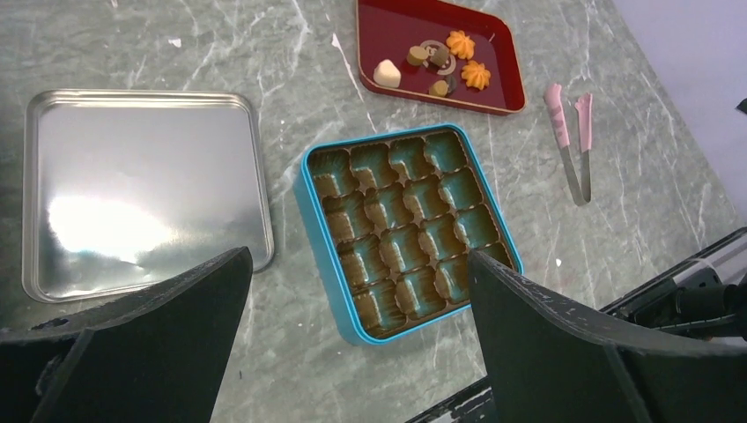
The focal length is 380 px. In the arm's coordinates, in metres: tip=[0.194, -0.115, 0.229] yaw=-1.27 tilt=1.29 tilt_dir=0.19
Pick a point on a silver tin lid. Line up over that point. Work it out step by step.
Silver tin lid: at (146, 196)
Going straight down, the gripper lands at: (281, 319)
Error right in the image ≈ -0.128 m
Error up in the image ≈ 0.099 m
Image right, in the arm's axes = (cos(yaw), sin(yaw)) = (cos(-1.27), sin(-1.27)) = (0.296, -0.955)
Image up, in the arm's axes = (-sin(yaw), cos(yaw)) = (0.955, 0.296)
Move = error right × image right + error up × image up = -0.128 × (0.296, -0.955) + 0.099 × (0.955, 0.296) = (0.057, 0.152) m
Target = tip + move = (0.194, -0.115) + (0.057, 0.152) = (0.251, 0.037) m
Distance to move = √(0.057² + 0.152²) = 0.162 m
Lined up before the move (within 0.02 m)? 0.162 ≥ 0.02, so no
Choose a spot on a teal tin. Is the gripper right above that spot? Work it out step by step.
Teal tin: at (397, 204)
Going straight down, the gripper lands at: (281, 319)
Error right in the image ≈ 0.103 m
Error up in the image ≈ 0.115 m
Image right, in the arm's axes = (cos(yaw), sin(yaw)) = (cos(-1.27), sin(-1.27)) = (0.296, -0.955)
Image up, in the arm's axes = (-sin(yaw), cos(yaw)) = (0.955, 0.296)
Move = error right × image right + error up × image up = 0.103 × (0.296, -0.955) + 0.115 × (0.955, 0.296) = (0.140, -0.064) m
Target = tip + move = (0.194, -0.115) + (0.140, -0.064) = (0.334, -0.179) m
Distance to move = √(0.140² + (-0.064)²) = 0.154 m
Lined up (within 0.02 m)? 0.154 ≥ 0.02, so no
